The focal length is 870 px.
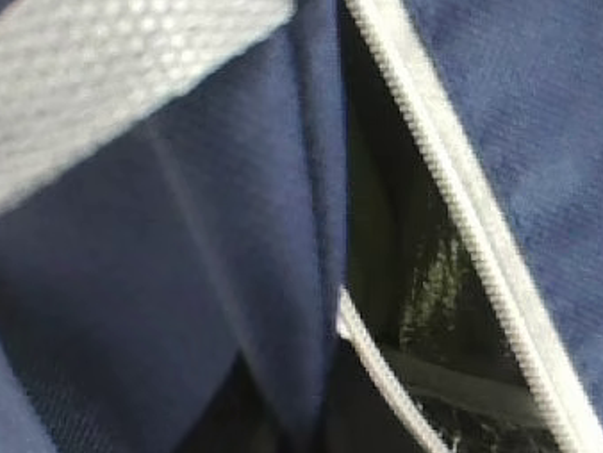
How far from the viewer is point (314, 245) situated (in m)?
0.099

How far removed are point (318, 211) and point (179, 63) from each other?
0.023m

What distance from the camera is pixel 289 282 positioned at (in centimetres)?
9.8

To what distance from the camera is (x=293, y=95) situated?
0.316 ft

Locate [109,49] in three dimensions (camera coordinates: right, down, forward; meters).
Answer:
(-0.020, -0.018, 0.089)

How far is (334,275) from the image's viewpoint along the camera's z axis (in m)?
0.101

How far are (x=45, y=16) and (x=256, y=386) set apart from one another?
46 mm

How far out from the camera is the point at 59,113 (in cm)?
9.1

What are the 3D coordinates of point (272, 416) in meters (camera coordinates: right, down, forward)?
(-0.003, 0.020, 0.095)

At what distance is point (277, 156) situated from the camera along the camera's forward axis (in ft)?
0.314

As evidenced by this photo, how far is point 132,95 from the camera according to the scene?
3.62 inches

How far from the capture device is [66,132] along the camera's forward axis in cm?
9.2

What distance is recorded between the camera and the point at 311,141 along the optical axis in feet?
0.321

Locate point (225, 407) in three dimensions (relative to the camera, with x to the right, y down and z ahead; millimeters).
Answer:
(-8, 20, 96)
